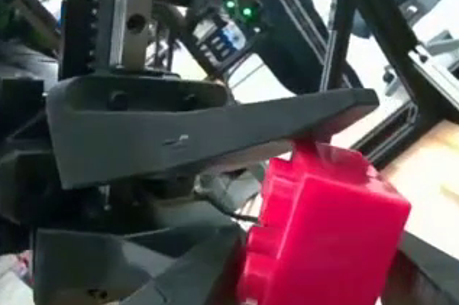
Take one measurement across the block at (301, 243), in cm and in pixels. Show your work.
True size ≈ 2.6 cm
Edge pixels: (249, 228), (387, 269)
Size in the image = sqrt((387 - 249)^2 + (269 - 228)^2) = 144 px
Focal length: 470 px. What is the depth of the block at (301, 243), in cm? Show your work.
Distance = focal length * true size / size in the image = 470 * 2.6 / 144 = 8.5 cm
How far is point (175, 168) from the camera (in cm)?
11.2
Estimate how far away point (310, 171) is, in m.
0.080
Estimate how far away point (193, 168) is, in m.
0.113
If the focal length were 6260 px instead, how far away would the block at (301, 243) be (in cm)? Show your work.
Distance = focal length * true size / size in the image = 6260 * 2.6 / 144 = 113.0 cm
